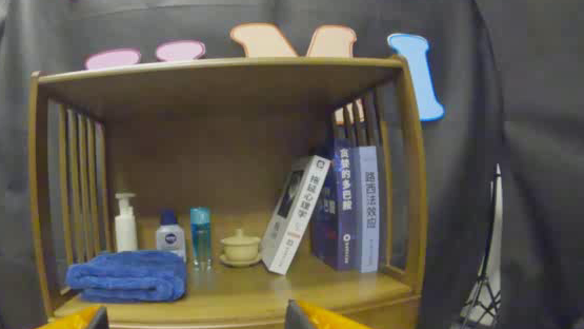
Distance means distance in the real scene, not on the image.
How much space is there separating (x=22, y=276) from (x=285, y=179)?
712 mm

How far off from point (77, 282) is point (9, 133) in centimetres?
52.3

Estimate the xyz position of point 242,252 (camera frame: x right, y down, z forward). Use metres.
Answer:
(-0.093, 0.201, 0.664)

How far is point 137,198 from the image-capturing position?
72.6cm

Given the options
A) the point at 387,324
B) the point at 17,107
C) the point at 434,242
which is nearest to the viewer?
the point at 387,324

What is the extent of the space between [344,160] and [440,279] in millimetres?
698

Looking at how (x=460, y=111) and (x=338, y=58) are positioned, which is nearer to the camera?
(x=338, y=58)

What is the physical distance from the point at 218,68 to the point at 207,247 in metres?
0.423

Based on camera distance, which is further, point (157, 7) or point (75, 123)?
point (157, 7)

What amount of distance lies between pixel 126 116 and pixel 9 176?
356 millimetres

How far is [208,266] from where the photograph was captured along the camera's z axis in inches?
26.25

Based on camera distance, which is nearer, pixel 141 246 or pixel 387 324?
pixel 387 324

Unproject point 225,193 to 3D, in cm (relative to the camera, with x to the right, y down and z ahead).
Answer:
(-15.1, 7.6, 77.9)

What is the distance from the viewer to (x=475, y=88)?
103.9 cm

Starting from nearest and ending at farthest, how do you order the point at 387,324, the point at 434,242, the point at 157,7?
1. the point at 387,324
2. the point at 157,7
3. the point at 434,242

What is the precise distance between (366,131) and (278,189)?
0.272m

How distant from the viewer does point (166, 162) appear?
29.51 inches

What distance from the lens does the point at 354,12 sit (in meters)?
0.973

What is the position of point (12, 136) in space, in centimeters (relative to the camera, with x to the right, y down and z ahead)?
(-66.6, -8.9, 63.2)

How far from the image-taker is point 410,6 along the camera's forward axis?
3.385 feet

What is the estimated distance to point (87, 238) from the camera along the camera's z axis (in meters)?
0.556

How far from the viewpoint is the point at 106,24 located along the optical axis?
77.8 centimetres

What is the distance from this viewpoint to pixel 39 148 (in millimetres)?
372
